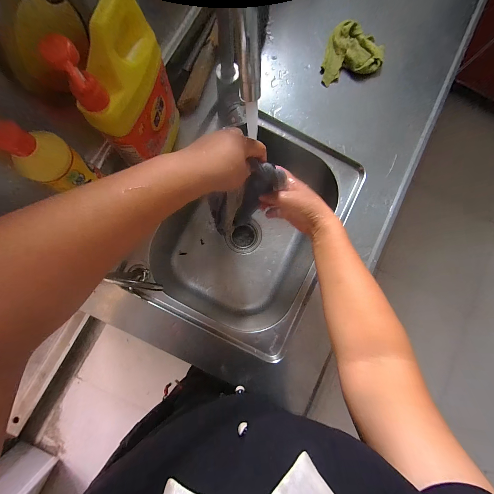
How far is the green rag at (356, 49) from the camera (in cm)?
53.2
